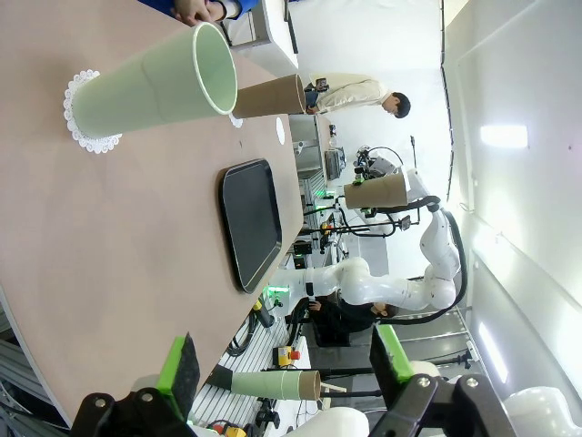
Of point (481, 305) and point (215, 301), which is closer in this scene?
point (215, 301)

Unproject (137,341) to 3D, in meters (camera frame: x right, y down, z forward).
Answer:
(-0.181, 0.145, 0.350)

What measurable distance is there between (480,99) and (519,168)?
3.162 ft

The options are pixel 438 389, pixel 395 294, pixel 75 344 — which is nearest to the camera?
pixel 438 389

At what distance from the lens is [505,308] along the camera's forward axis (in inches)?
115.05

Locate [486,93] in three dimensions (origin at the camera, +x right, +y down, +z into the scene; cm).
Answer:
(199.7, -128.8, 272.3)

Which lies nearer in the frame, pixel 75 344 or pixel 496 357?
pixel 75 344

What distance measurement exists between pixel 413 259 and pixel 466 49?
8.259ft

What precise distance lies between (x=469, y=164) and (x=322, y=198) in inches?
82.76

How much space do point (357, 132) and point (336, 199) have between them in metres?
1.016

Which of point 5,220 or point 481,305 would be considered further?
point 481,305

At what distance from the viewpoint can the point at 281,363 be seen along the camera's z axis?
48.69 inches

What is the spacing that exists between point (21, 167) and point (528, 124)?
3.008 meters

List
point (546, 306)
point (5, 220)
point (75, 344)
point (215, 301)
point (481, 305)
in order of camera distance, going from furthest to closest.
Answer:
point (481, 305) > point (546, 306) > point (215, 301) > point (75, 344) > point (5, 220)

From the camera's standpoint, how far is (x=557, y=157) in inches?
70.96

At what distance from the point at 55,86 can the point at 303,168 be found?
8.950 ft

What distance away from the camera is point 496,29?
213.9 cm

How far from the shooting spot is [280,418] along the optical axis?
3.418 feet

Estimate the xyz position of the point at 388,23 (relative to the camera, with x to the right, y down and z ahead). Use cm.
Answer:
(97.6, -192.7, 270.7)

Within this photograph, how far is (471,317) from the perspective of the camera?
3.990 m

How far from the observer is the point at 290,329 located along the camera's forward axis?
1.531 m

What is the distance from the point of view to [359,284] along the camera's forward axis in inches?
43.95

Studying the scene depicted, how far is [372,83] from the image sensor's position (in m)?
2.503
